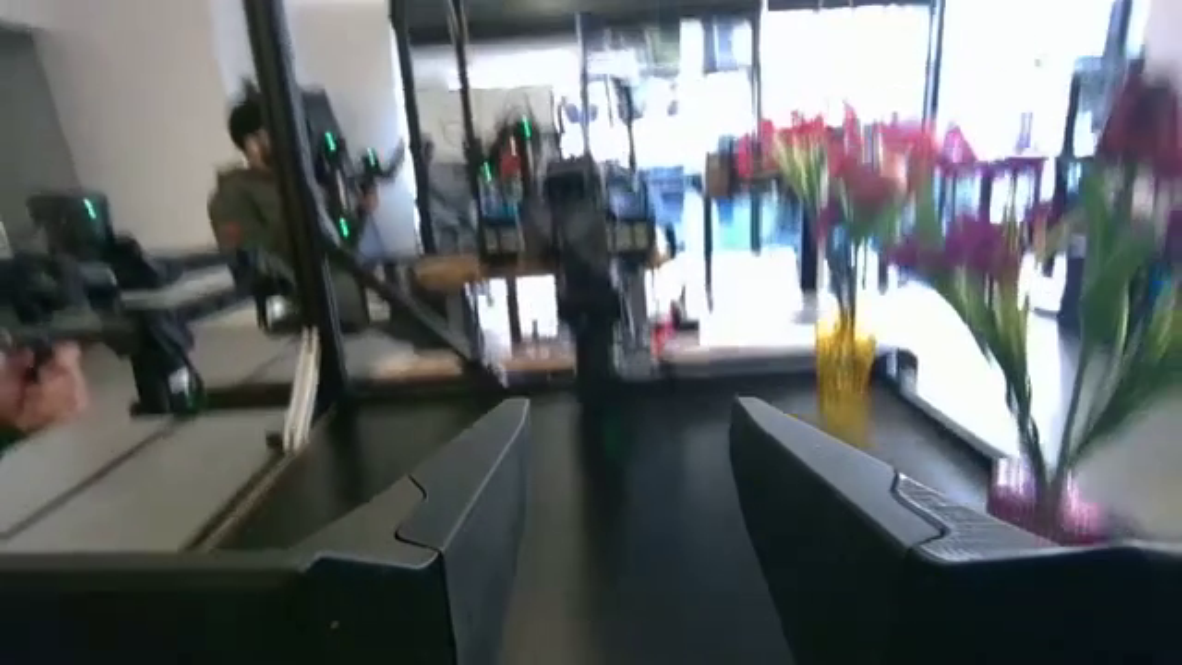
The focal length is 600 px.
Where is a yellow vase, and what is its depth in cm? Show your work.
Location: (843, 340)
Edge pixels: (819, 379), (868, 379)
Apparent span = 868 - 819 = 49 px
Physical span: about 5.8 cm
Depth = focal length * physical span / apparent span = 600 * 5.8 / 49 = 71.0 cm
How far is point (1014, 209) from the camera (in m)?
0.341
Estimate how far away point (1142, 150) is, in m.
0.293
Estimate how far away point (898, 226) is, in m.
0.416
